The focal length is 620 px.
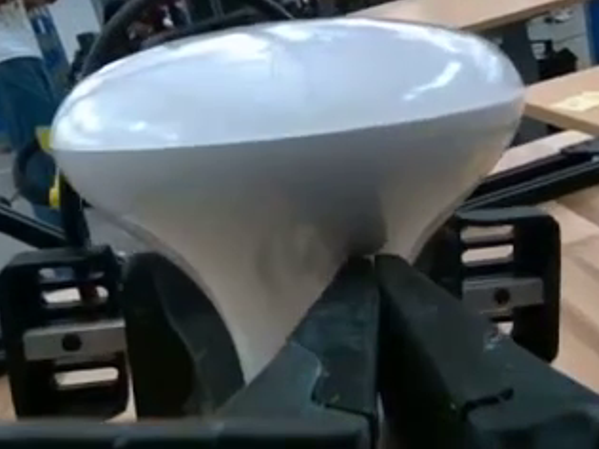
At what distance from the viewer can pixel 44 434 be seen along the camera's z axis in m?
0.036

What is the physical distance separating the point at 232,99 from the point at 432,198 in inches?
1.54

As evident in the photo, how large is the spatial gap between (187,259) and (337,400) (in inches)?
2.39

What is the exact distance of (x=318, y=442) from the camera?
35mm

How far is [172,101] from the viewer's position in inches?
4.20

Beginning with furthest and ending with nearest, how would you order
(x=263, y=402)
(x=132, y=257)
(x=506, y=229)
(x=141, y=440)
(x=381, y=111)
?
(x=506, y=229), (x=132, y=257), (x=381, y=111), (x=263, y=402), (x=141, y=440)

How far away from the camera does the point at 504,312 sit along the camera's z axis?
0.208 m

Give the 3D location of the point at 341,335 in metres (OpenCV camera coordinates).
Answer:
(0.005, 0.013, 0.075)

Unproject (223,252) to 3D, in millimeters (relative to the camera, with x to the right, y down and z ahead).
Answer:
(-13, 5, 111)

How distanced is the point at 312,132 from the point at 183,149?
0.021 metres

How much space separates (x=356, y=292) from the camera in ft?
0.290

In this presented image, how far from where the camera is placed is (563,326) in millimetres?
457

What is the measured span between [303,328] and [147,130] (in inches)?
1.87

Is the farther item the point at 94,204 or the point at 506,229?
the point at 506,229

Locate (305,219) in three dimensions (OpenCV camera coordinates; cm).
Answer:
(0.1, -0.1, 10.5)

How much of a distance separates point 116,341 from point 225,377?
6.0cm

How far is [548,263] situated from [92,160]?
0.505 ft

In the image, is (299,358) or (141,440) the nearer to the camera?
(141,440)

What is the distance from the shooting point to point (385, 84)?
0.106m

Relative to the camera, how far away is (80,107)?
4.53 inches

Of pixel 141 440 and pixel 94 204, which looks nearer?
pixel 141 440

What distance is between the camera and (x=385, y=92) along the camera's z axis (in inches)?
4.10

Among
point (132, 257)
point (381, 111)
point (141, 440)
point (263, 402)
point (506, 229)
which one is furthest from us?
point (506, 229)
